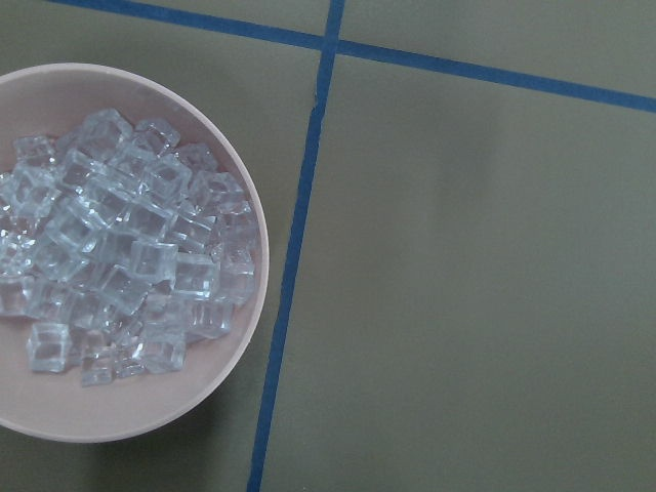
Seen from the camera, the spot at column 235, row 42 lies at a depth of 34cm.
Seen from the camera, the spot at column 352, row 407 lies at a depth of 36cm.
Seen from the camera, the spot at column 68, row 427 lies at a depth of 27cm.
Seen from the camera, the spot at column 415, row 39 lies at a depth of 34cm.
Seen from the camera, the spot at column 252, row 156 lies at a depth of 35cm.
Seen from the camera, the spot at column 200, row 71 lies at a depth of 34cm.
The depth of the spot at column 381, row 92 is 35cm.
